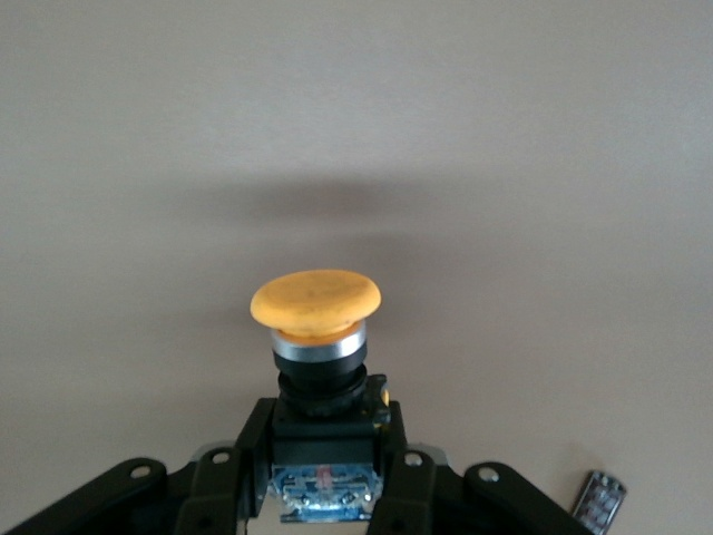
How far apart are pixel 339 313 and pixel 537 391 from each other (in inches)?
12.32

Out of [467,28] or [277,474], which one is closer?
[277,474]

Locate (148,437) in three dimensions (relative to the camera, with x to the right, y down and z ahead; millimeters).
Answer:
(-178, 143, 362)

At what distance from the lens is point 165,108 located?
0.980 feet

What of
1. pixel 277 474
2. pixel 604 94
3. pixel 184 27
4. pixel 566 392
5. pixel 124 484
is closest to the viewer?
pixel 124 484

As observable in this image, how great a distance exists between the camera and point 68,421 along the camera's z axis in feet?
1.16

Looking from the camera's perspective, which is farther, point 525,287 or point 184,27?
point 525,287

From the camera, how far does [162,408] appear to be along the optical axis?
1.169 feet

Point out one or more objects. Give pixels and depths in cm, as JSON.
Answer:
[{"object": "orange-yellow cap", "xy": [316, 301], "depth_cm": 13.1}]

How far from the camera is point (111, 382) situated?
1.140ft

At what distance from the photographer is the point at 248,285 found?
335mm

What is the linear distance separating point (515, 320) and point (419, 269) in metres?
0.09

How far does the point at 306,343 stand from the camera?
128 mm

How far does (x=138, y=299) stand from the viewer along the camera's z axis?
0.33 meters

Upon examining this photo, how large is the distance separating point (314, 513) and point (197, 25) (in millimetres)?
299

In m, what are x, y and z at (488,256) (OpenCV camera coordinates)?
(0.103, -0.010, 0.342)

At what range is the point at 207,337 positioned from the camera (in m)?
0.34

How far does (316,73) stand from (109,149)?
156 mm
